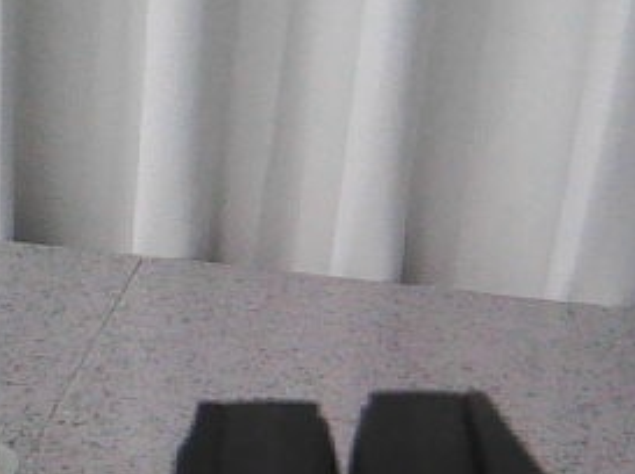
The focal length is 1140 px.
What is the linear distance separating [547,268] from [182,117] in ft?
0.845

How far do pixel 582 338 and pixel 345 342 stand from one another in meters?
0.146

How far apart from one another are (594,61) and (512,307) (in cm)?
16.1

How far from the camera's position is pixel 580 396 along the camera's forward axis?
620 millimetres

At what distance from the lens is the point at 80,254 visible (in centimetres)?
73.5

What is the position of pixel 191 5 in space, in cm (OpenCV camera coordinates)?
(-7.6, -14.0, 68.4)

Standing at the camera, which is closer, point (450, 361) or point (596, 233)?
point (450, 361)

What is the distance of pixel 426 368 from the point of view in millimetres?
632

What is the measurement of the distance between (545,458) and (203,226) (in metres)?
0.292

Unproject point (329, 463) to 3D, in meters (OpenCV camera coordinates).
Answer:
(0.001, 0.019, 0.099)

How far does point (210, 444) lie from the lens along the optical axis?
0.101 metres

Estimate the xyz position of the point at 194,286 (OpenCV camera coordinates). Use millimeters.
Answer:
(-76, 31, 706)

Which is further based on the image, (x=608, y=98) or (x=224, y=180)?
(x=224, y=180)

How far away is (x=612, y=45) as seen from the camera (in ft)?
2.251

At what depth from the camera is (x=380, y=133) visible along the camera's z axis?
28.10 inches

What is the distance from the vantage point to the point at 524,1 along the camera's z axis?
2.295 ft

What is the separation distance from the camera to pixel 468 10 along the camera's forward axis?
0.705 m

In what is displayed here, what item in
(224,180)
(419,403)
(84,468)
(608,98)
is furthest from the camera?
(224,180)

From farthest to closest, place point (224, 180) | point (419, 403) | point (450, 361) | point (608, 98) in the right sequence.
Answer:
point (224, 180) > point (608, 98) > point (450, 361) > point (419, 403)

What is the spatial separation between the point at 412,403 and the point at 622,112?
0.625 meters

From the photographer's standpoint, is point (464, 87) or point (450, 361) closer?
point (450, 361)

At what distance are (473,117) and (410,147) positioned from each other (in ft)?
0.151

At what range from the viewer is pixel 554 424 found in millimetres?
587
